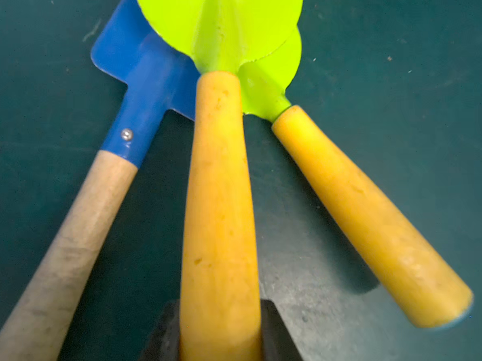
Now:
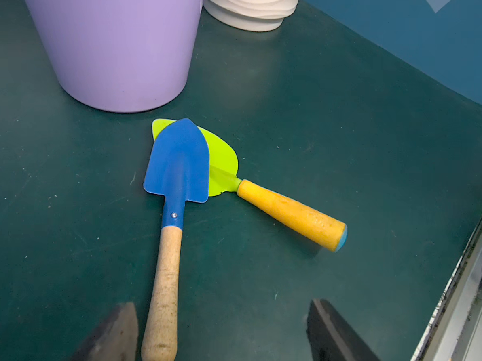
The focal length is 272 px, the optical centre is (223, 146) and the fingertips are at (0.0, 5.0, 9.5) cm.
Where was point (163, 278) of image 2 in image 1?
[57, 256]
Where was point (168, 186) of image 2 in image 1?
[141, 70]
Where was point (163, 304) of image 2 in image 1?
[37, 307]
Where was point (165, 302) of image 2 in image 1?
[42, 304]
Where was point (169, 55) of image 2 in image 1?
out of view
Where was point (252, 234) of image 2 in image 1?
[273, 212]
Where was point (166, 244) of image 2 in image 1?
[90, 189]
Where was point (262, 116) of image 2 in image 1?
out of view
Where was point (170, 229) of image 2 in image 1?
[109, 161]
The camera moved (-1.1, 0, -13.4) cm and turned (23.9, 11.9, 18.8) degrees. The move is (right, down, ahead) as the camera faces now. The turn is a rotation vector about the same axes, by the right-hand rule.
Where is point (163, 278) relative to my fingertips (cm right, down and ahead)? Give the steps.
In image 1: (57, 256)
Lens distortion: small
Corrected for the turn = (57, 256) rotated by (-23.9, -11.9, -18.8) degrees = (-33, 582)
Parallax in y = 582 - 278 = 304 px
Pixels from centre = 582 - 146 = 436 px
Depth = (focal length * move down - pixels from centre * move ahead) / parallax = (272 * 0 - 436 * (-13.4)) / 304 = (0 - (-5842.4)) / 304 = 5842.4 / 304 = 19.2 cm
Right of the camera ≈ -4.3 cm
Down from the camera ≈ 8.7 cm
From the fingertips = (right, down, depth) - fingertips = (-4.3, 8.7, 19.2) - (0.0, 5.0, 9.5) = (-4.3, 3.7, 9.7) cm
If I closed now, would that point be between the fingertips? no
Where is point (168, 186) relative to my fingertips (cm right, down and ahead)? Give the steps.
In image 1: (141, 70)
Lens distortion: small
Corrected for the turn = (141, 70) rotated by (-23.9, -11.9, -18.8) degrees = (72, 226)
Parallax in x = 72 - 168 = -96 px
Pixels from centre = 72 - 223 = -151 px
Depth = (focal length * move right - pixels from centre * move ahead) / parallax = (272 * (-1.1) - (-151) * (-13.4)) / (-96) = (-299.2 - 2023.4) / (-96) = -2322.6 / (-96) = 24.2 cm
Right of the camera ≈ -4.9 cm
Down from the camera ≈ 3.4 cm
From the fingertips = (right, down, depth) - fingertips = (-4.9, 3.4, 24.2) - (0.0, 5.0, 9.5) = (-4.9, -1.6, 14.7) cm
If I closed now, would that point be between the fingertips? no
